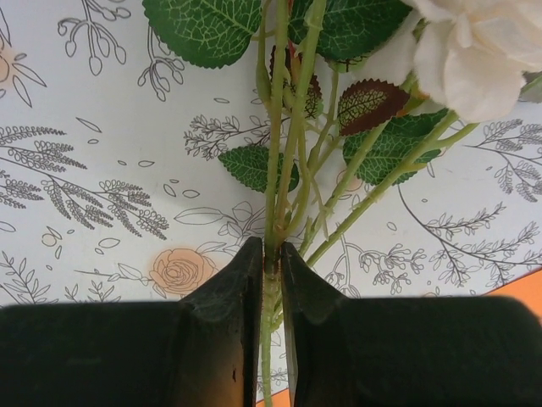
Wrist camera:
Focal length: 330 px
Query: Tell me if the point at (x=361, y=202) is nearer to the camera than 9 cm. Write 1 for yes and 0 for no.
Result: 0
Query: Tell me whether the point at (x=474, y=192) is closer to the camera than the point at (x=350, y=36). Write 1 for yes and 0 for no.
Result: 0
Query: From the camera, how far is the point at (x=273, y=51)?
Result: 11.7 cm
Query: If you stretched a string from the point at (x=273, y=51) straight to the point at (x=177, y=204), how long would it be?
Result: 7.2 cm
Query: How far does the point at (x=177, y=204) lie from the point of view of this shot?
Result: 14.1 cm
Query: Judging from the image, how far is the point at (x=361, y=202) from the point at (x=350, y=36)?
Result: 7.5 cm
